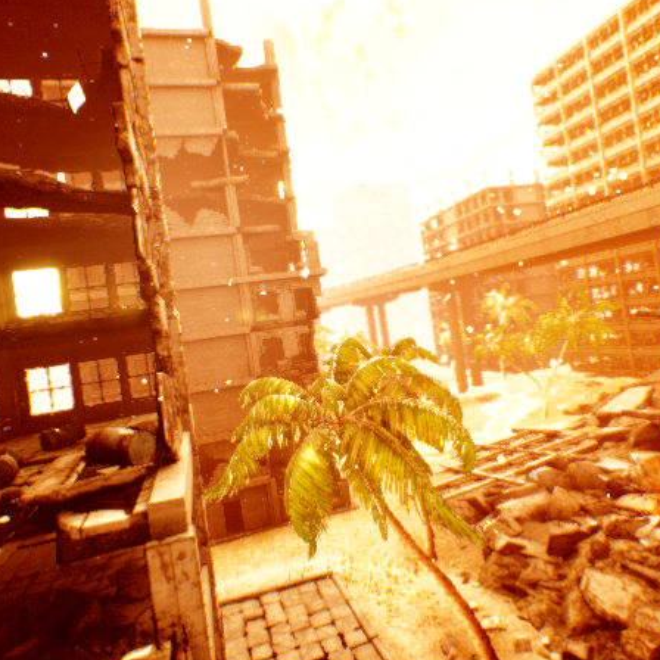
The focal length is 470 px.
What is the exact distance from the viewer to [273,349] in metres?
39.8

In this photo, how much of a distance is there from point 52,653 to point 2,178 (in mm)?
7939

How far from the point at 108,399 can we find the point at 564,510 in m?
24.8

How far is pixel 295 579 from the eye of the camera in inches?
848

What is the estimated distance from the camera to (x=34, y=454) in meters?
10.7

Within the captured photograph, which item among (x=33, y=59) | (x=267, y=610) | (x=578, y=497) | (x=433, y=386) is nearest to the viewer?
(x=33, y=59)

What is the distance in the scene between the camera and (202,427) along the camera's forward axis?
28505mm

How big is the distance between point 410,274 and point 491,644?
62634 mm

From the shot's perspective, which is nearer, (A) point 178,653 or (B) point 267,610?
(A) point 178,653

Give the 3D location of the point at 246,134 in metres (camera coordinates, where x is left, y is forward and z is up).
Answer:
(6.58, 36.68, 15.39)

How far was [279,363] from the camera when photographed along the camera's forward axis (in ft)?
97.6

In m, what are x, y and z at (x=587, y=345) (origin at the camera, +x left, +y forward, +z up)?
(-34.77, 64.66, -2.03)

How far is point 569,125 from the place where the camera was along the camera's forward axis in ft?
203

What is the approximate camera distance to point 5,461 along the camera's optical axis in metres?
8.32

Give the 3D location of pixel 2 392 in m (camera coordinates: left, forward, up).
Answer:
(9.72, 13.81, -1.84)

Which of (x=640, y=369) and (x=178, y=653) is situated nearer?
(x=178, y=653)

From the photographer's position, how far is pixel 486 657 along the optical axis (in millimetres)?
14751

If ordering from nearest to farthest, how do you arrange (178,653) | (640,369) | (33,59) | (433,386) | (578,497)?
(178,653)
(33,59)
(433,386)
(578,497)
(640,369)

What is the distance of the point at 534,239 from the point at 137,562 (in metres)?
48.9

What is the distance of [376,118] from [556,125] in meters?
74.5

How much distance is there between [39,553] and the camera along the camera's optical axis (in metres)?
12.6

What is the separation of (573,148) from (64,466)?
230ft

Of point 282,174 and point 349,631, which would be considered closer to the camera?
point 349,631
